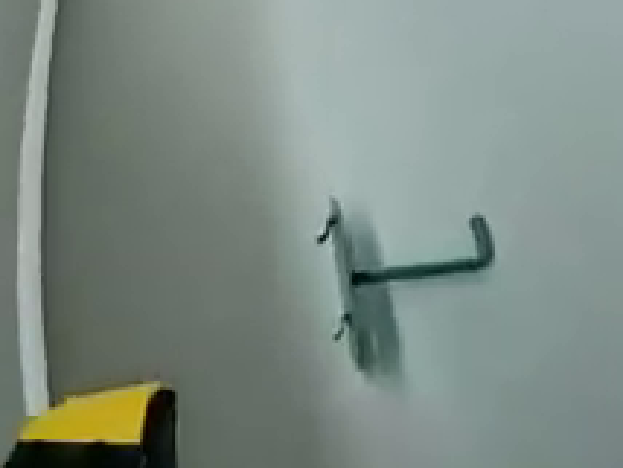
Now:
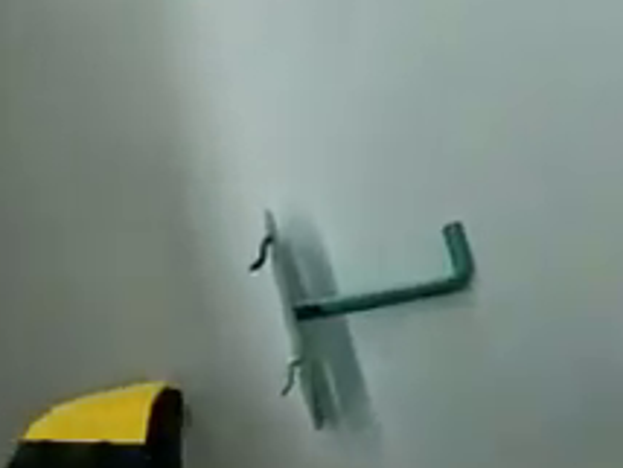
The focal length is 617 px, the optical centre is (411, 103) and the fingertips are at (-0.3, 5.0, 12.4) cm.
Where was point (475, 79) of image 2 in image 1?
[505, 98]
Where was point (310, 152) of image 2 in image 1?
[367, 152]
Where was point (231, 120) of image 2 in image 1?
[303, 126]
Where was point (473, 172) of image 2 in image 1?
[499, 173]
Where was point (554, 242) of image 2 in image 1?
[565, 234]
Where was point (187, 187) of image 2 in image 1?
[264, 180]
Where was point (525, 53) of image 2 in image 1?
[548, 78]
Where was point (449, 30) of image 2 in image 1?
[485, 57]
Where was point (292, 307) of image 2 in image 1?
[348, 273]
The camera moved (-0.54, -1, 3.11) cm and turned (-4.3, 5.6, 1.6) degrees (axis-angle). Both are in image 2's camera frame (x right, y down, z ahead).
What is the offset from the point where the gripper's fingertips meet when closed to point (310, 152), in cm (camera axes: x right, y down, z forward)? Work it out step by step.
Match in image 1: (367, 152)
Lens distortion: small
Corrected for the turn = (367, 152) rotated by (4.3, -5.6, -1.6) degrees = (307, 108)
Disparity in y = 108 − 152 = -44 px
Pixels from centre = 108 − 103 = 5 px
Depth = (focal length × move down − pixels from centre × move ahead) / disparity = (617 × (-1) − 5 × 3.11) / (-44) = (-617 − 15.55) / (-44) = -632.55 / (-44) = 14.4 cm
Right of the camera = (x − centre x) × depth / focal length = (310 − 411) × 14.4 / 617 = -2.4 cm
Down from the camera = (y − centre y) × depth / focal length = (152 − 103) × 14.4 / 617 = 1.1 cm
Offset = (right, down, depth) − fingertips = (-2.4, 1.1, 14.4) − (-0.3, 5.0, 12.4) = (-2.1, -3.9, 2.0) cm
If I closed now, would that point be between the fingertips? no
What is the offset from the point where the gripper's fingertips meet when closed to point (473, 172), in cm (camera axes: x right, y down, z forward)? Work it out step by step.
Match in image 1: (499, 173)
Lens distortion: small
Corrected for the turn = (499, 173) rotated by (4.3, -5.6, -1.6) degrees = (439, 124)
Disparity in y = 124 − 172 = -48 px
Pixels from centre = 124 − 103 = 21 px
Depth = (focal length × move down − pixels from centre × move ahead) / disparity = (617 × (-1) − 21 × 3.11) / (-48) = (-617 − 65.31) / (-48) = -682.31 / (-48) = 14.2 cm
Right of the camera = (x − centre x) × depth / focal length = (473 − 411) × 14.2 / 617 = 1.4 cm
Down from the camera = (y − centre y) × depth / focal length = (172 − 103) × 14.2 / 617 = 1.6 cm
Offset = (right, down, depth) − fingertips = (1.4, 1.6, 14.2) − (-0.3, 5.0, 12.4) = (1.7, -3.4, 1.8) cm
If I closed now, would that point be between the fingertips? no
